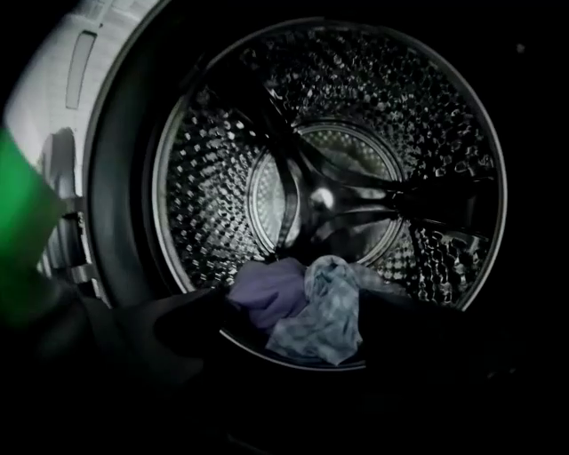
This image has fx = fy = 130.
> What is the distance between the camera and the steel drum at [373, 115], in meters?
0.279 meters
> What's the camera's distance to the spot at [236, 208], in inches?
17.2 inches
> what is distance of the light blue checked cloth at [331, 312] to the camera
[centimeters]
13.8 centimeters
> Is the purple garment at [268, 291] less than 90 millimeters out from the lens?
no
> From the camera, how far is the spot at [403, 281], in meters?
0.241 meters
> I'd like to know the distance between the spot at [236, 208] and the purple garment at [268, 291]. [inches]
13.2 inches
